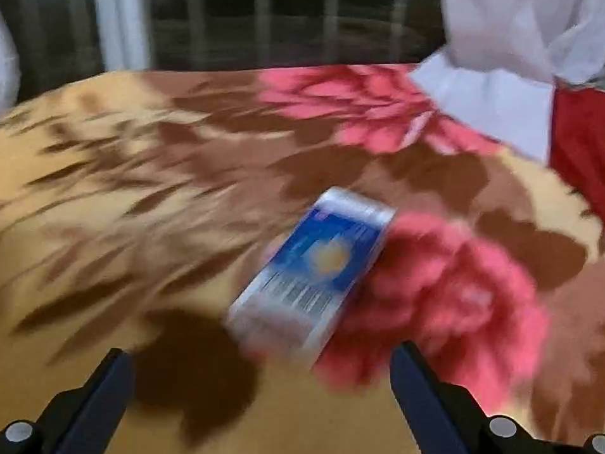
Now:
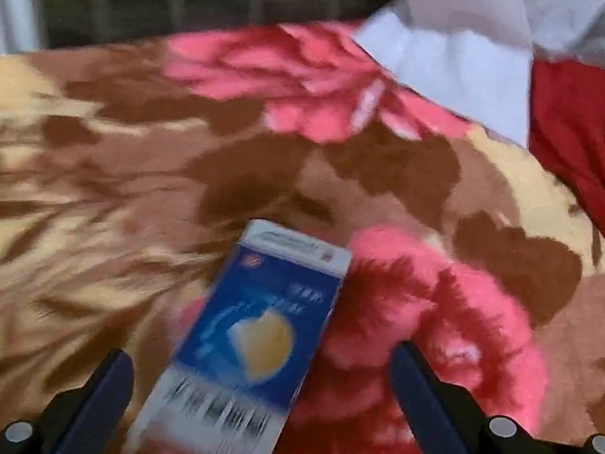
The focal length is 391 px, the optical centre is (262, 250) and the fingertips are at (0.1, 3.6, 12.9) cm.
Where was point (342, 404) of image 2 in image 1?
[381, 320]
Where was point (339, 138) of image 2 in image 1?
[392, 151]
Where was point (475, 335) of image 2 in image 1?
[487, 287]
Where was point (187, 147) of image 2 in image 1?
[275, 151]
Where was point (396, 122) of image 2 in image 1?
[438, 142]
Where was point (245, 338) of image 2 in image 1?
[316, 255]
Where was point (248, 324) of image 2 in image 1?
[318, 248]
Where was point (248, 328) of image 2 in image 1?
[319, 250]
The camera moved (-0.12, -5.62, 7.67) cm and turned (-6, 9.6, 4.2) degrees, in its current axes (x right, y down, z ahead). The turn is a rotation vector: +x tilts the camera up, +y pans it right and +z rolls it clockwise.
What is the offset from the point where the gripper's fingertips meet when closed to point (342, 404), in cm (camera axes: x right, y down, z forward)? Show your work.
Match in image 1: (381, 320)
Lens distortion: large, but it has little effect on this depth
With the camera's turn undone = (381, 320) rotated by (6, -9.6, -4.2) degrees = (314, 270)
Disparity in y = 270 - 404 = -134 px
Pixels from centre = 270 - 250 = 20 px
Depth = (focal length * move down - pixels from centre * move ahead) / disparity = (391 * (-5.62) - 20 * 7.67) / (-134) = (-2197.42 - 153.4) / (-134) = -2350.82 / (-134) = 17.5 cm
Right of the camera ≈ 3.8 cm
Down from the camera ≈ 7.4 cm
Offset = (right, down, depth) - fingertips = (3.8, 7.4, 17.5) - (0.1, 3.6, 12.9) = (3.7, 3.8, 4.6) cm
Between the fingers? no
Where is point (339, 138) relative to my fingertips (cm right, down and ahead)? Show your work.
Match in image 1: (392, 151)
Lens distortion: too large to triangulate
Depth ≈ 28.8 cm
Right of the camera ≈ 5.9 cm
Down from the camera ≈ -8.6 cm
Offset = (right, down, depth) - fingertips = (5.9, -8.6, 28.8) - (0.1, 3.6, 12.9) = (5.8, -12.2, 15.9) cm
Between the fingers? no
